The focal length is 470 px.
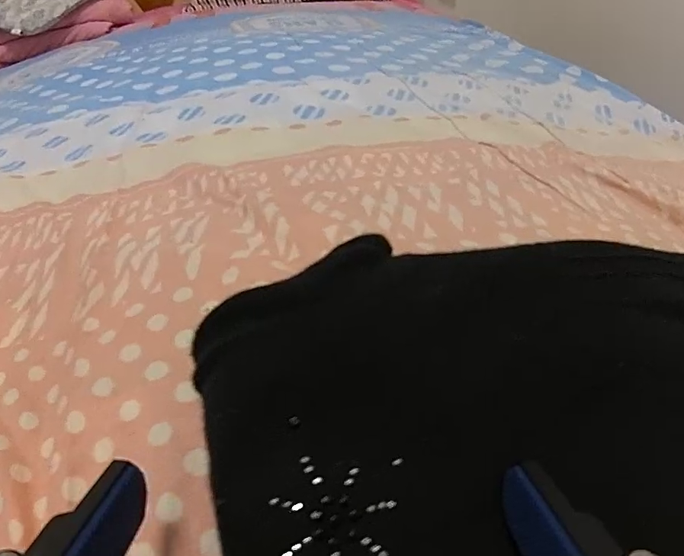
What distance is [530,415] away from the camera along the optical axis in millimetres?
120

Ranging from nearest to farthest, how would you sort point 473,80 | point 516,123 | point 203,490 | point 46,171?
point 203,490 → point 46,171 → point 516,123 → point 473,80

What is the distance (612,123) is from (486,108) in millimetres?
174

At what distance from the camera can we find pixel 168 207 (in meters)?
0.284

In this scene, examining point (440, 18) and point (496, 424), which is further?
point (440, 18)

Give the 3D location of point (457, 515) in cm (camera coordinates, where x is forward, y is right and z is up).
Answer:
(10.1, 2.9, -5.7)

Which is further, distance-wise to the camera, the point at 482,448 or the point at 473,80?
the point at 473,80

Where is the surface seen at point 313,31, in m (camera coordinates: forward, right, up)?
(0.800, -0.049, 0.471)

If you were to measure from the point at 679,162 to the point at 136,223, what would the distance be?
0.529 m

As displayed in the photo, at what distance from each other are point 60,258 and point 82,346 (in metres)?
0.090

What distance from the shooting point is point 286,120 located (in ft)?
1.312

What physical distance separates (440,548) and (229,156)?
0.314 m

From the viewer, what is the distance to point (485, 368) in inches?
5.12

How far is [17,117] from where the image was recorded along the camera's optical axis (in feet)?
1.631

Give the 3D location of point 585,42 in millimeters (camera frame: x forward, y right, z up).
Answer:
(1463, 936, 936)

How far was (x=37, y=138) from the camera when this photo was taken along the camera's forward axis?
413mm

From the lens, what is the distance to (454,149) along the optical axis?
14.02 inches

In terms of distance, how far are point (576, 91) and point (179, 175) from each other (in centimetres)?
54.7

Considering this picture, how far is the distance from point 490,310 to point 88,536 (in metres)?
0.127

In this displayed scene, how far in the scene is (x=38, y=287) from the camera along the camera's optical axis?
0.230m

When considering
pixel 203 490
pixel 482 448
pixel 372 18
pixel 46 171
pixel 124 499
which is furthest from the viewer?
pixel 372 18

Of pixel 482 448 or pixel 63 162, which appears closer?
pixel 482 448

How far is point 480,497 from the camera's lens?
0.342ft
